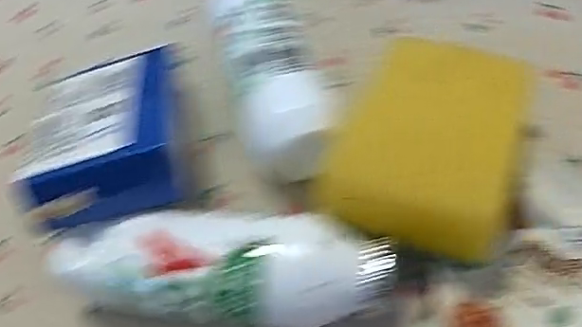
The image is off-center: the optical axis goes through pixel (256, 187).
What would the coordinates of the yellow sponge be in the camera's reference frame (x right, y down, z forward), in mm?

(50, -19, 177)

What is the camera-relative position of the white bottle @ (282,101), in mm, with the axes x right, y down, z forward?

(7, -42, 208)

